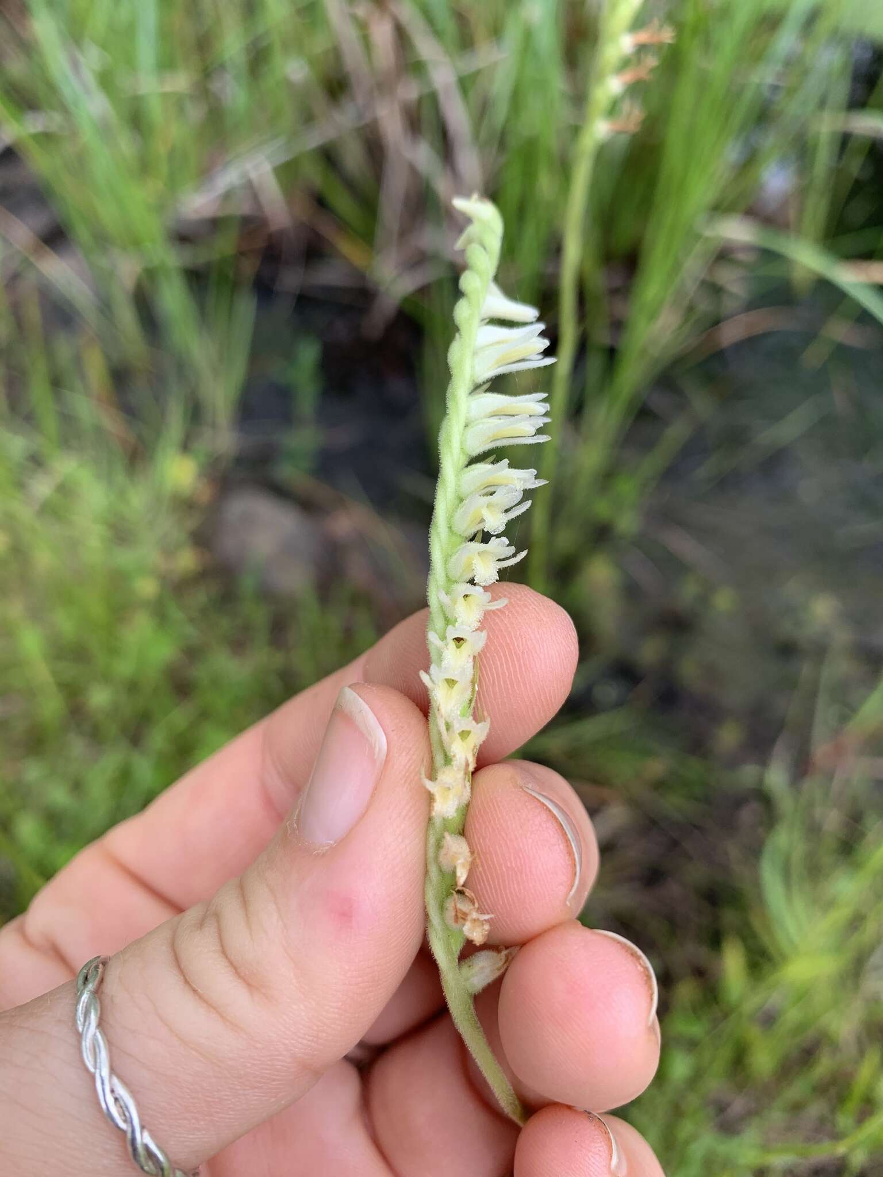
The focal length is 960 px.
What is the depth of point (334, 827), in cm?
10.6
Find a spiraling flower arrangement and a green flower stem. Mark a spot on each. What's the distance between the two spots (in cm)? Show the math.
Spiraling flower arrangement: pixel (464, 598), depth ~ 10.3 cm
Green flower stem: pixel (439, 586), depth ~ 10.0 cm
Difference across the image ~ 0.3 cm
Depth difference = 10.3 - 10.0 = 0.3 cm
Distance = sqrt(difference across the image**2 + depth difference**2) = sqrt(0.3**2 + 0.3**2) = 0.4 cm
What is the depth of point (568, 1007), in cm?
11.4
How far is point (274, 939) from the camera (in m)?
0.104
